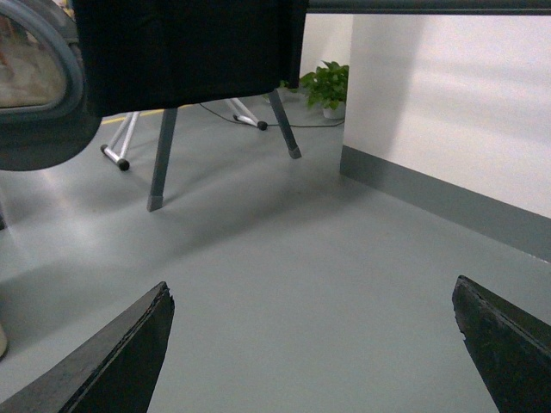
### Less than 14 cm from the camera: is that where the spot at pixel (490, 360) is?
Yes

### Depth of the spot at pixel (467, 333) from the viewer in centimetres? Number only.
9.3

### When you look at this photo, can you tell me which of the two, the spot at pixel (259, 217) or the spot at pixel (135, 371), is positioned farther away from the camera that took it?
spot at pixel (259, 217)

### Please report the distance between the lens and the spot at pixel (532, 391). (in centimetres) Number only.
7.3

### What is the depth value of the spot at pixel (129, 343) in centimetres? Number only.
7.6

